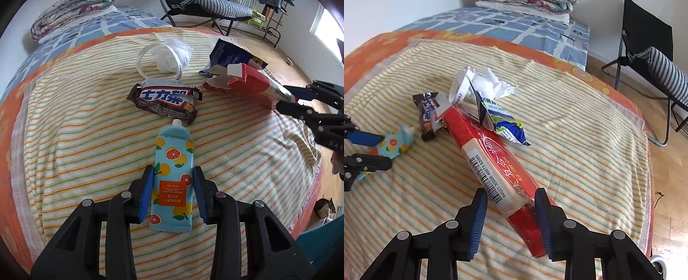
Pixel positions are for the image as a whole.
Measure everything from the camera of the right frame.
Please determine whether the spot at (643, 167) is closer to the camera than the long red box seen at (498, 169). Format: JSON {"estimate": false}
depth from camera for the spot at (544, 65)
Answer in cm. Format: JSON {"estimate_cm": 34.5}
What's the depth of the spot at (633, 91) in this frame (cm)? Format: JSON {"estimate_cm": 114.4}
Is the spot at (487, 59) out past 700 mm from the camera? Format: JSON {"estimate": false}
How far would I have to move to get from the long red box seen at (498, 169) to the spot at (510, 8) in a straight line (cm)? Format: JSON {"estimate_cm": 123.2}
